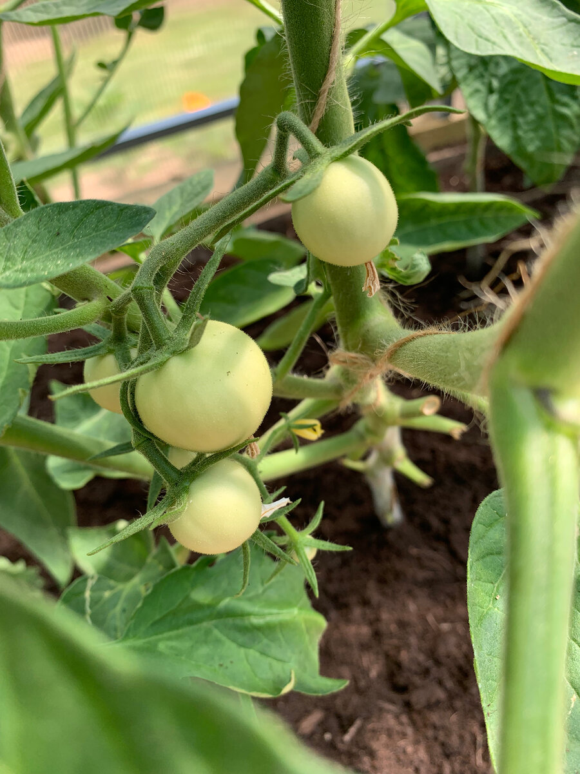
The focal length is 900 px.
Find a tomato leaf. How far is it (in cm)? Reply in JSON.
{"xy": [233, 627], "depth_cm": 28.3}
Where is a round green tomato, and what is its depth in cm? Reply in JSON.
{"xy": [208, 392], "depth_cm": 19.9}
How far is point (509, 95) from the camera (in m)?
0.346
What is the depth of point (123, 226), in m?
0.203
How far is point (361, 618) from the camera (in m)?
0.386
